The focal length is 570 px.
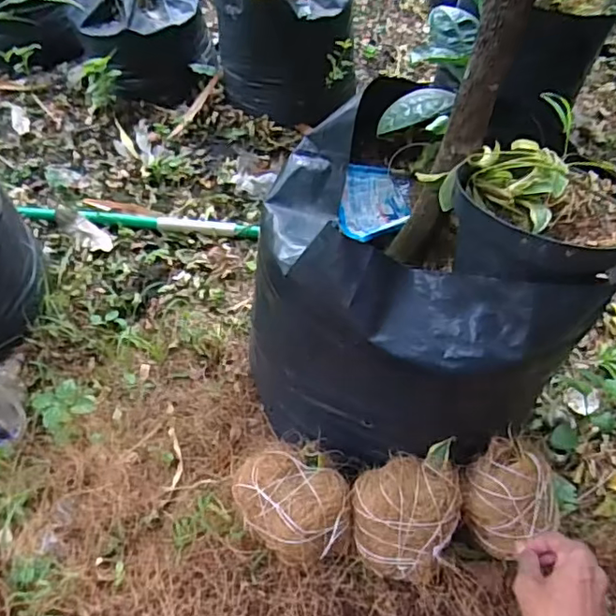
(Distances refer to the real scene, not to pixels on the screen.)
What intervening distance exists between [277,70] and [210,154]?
0.202m

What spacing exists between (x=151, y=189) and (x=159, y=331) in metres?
0.357

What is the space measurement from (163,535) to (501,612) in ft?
1.108

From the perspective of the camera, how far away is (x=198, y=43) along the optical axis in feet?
3.951

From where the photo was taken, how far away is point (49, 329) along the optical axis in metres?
0.766

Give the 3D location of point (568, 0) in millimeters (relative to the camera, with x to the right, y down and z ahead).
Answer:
(495, -584, 1087)

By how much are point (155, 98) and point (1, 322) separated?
66.8 cm

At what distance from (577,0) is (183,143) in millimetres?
794

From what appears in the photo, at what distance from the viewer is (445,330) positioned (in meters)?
0.465

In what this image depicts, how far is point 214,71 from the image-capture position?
47.52 inches

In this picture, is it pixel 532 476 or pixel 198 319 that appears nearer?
pixel 532 476

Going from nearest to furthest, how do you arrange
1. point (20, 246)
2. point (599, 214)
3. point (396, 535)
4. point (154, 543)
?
point (599, 214), point (396, 535), point (154, 543), point (20, 246)

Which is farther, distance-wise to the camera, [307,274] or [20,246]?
[20,246]

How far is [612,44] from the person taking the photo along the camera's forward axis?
1.550m

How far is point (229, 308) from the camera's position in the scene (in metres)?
0.821

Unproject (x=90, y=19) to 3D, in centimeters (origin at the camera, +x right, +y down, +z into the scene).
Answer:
(-43.4, -57.5, 114.1)

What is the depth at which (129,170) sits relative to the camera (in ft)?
3.463

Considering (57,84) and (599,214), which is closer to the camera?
(599,214)

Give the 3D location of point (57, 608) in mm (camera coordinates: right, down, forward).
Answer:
(-229, 275, 525)

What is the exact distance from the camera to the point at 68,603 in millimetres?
528

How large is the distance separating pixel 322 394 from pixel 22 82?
1.123 m

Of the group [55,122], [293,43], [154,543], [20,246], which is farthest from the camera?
[55,122]

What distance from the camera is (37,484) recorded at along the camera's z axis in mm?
606
